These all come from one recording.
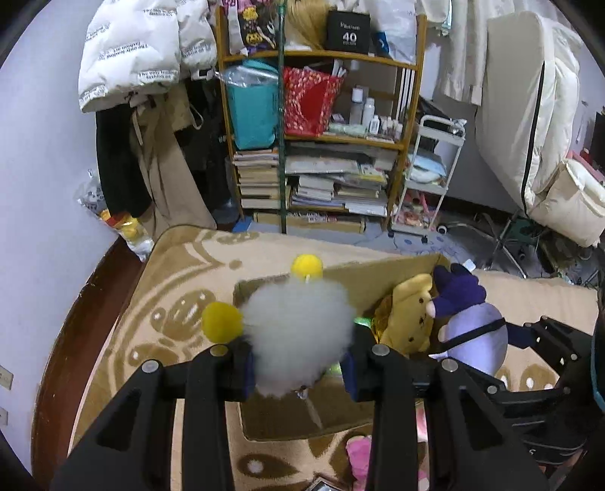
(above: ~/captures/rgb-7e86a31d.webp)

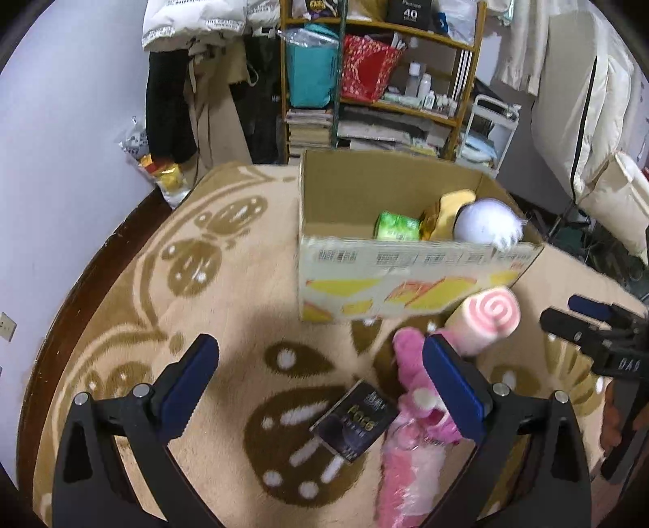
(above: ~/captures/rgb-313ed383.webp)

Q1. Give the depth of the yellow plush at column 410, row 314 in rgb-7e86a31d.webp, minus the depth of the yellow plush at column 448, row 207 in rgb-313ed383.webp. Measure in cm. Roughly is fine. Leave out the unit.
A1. -4

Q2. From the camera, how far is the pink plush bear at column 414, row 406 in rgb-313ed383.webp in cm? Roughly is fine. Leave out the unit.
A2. 15

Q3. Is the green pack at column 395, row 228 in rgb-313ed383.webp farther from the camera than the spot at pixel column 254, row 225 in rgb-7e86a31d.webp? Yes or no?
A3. no

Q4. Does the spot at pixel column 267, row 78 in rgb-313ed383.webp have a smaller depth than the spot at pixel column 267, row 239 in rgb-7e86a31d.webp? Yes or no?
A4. no

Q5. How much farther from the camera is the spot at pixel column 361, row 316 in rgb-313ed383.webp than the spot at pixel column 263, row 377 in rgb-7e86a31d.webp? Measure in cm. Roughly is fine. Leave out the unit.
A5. 16

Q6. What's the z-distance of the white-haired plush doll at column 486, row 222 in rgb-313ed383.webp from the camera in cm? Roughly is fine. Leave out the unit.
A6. 17

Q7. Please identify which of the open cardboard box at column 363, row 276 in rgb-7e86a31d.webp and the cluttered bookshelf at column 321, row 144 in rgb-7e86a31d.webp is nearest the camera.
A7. open cardboard box

